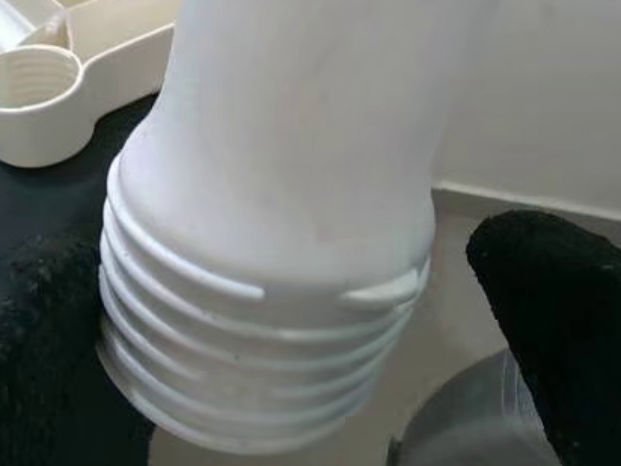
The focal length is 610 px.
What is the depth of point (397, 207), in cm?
8.1
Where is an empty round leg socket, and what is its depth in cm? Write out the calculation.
Position in the image: (30, 94)
Endpoints: (9, 49), (57, 162)
Size in pixels = √((57 - 9)² + (162 - 49)²) = 123 px
Real size ≈ 6.0 cm
Distance from the camera = focal length × real size / size in pixels = 610 × 6.0 / 123 = 29.8 cm
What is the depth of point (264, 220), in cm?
7.3
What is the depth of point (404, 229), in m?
0.084
